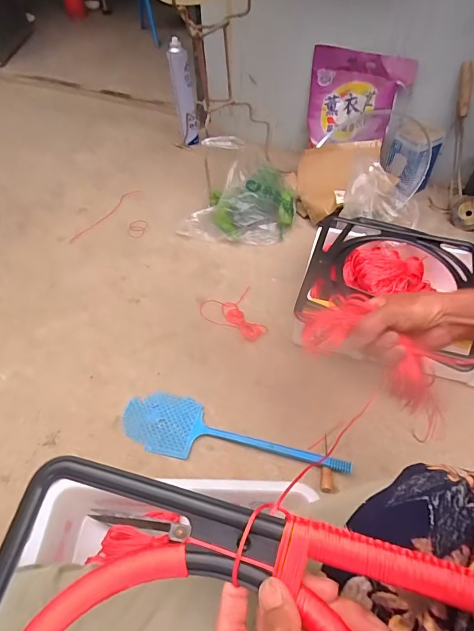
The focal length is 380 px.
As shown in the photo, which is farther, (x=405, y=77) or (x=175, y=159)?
(x=175, y=159)

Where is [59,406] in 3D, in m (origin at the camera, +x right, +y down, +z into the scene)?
(-0.360, 0.185, 0.774)

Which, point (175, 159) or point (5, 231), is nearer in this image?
point (5, 231)

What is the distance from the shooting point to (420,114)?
44.47 inches

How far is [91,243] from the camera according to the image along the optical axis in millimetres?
1098

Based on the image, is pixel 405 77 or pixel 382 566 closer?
pixel 382 566

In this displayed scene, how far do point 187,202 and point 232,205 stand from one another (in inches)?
10.00

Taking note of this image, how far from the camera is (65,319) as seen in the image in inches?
36.66

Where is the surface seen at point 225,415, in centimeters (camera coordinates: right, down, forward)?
(-2.4, 20.4, 77.9)

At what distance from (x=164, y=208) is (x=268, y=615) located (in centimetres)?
115.3

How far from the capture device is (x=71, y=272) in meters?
1.041

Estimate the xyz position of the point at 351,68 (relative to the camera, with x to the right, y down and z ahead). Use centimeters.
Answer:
(33.0, -70.8, 109.8)

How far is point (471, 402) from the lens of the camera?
760 millimetres

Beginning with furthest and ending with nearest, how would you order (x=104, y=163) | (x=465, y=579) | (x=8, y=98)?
(x=8, y=98) → (x=104, y=163) → (x=465, y=579)

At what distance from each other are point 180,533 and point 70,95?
1.908 meters

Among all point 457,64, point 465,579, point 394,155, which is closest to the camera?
point 465,579

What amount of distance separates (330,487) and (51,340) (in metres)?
0.677

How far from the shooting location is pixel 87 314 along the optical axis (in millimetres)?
937

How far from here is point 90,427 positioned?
744 mm

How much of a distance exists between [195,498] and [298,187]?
3.652 ft

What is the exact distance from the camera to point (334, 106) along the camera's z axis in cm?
120.8

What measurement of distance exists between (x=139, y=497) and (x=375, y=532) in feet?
0.597

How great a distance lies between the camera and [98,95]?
66.89 inches
